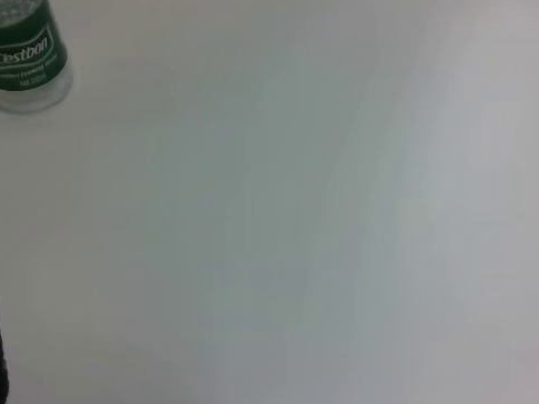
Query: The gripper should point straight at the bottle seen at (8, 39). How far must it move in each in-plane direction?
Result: Left 5.6in, up 0.3in.
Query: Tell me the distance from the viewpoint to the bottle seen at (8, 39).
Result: About 14.2in.
